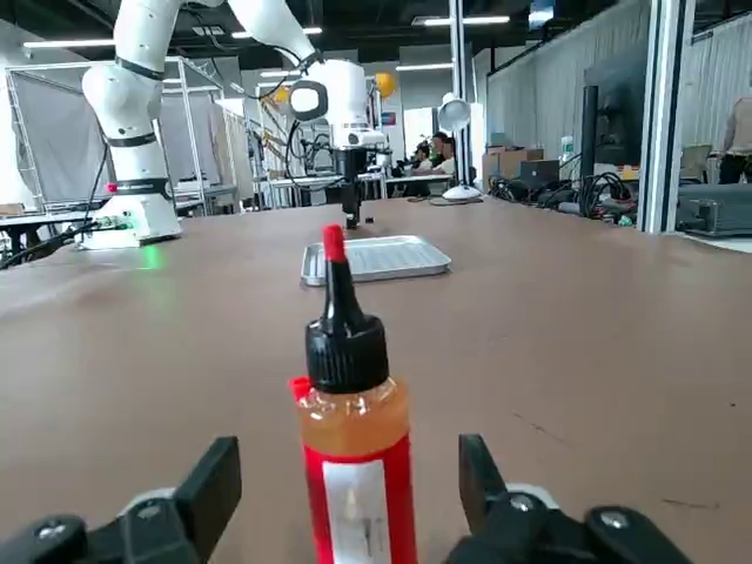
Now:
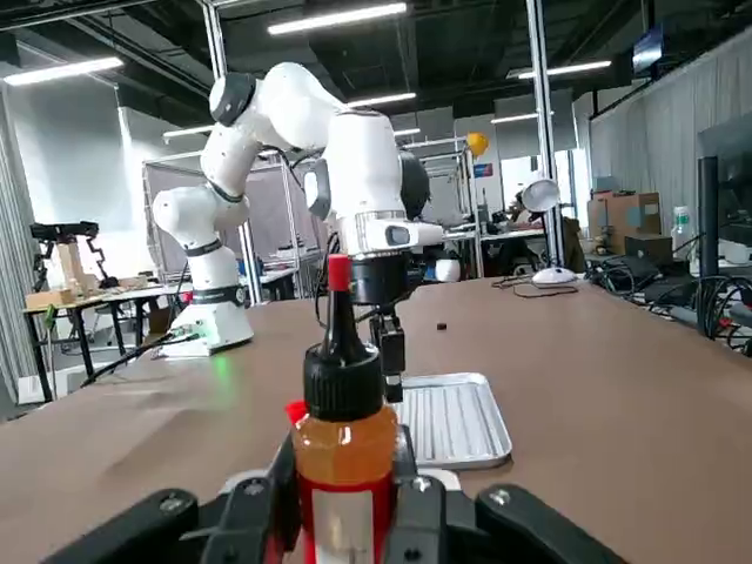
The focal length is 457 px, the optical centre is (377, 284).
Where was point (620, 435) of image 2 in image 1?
[529, 256]
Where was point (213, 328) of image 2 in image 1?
[142, 220]
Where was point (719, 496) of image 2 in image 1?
[596, 271]
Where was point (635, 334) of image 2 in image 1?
[532, 218]
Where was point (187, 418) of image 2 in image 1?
[143, 274]
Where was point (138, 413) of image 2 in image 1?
[84, 276]
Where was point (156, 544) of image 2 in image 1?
on the gripper
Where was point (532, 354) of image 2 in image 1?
[453, 229]
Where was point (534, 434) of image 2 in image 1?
[465, 259]
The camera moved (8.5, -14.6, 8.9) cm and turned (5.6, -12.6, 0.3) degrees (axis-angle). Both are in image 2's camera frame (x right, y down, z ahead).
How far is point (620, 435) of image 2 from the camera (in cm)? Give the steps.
Same point in image 1: (529, 256)
Lens distortion: small
With the camera's turn undone = (529, 256) rotated by (-5.6, 12.6, -0.3) degrees = (651, 299)
Shift in y = 299 − 435 = -136 px
Pixels from centre = 299 − 284 = 15 px
Depth = (focal length × move down − pixels from centre × move ahead) ÷ shift = (457 × (-14.6) − 15 × 8.9) ÷ (-136) = (-6672.2 − 133.5) ÷ (-136) = -6805.7 ÷ (-136) = 50.0 cm
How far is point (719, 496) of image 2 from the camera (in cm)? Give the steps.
Same point in image 1: (596, 271)
Lens distortion: small
With the camera's turn undone = (596, 271) rotated by (-5.6, 12.6, -0.3) degrees = (737, 316)
Shift in y = 316 − 496 = -180 px
Pixels from centre = 316 − 284 = 32 px
Depth = (focal length × move down − pixels from centre × move ahead) ÷ shift = (457 × (-14.6) − 32 × 8.9) ÷ (-180) = (-6672.2 − 284.8) ÷ (-180) = -6957 ÷ (-180) = 38.6 cm
